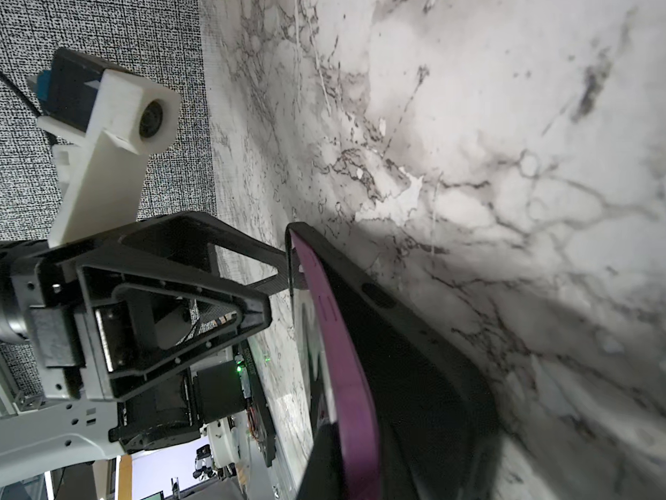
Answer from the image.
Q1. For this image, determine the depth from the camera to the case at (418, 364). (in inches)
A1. 4 inches

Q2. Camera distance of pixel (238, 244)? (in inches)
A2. 9 inches

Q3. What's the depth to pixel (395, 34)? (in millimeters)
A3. 107 millimeters

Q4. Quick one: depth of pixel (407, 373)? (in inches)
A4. 4 inches

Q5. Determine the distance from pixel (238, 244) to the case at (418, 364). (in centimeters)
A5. 15 centimeters

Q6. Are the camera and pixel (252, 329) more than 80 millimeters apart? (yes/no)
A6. yes

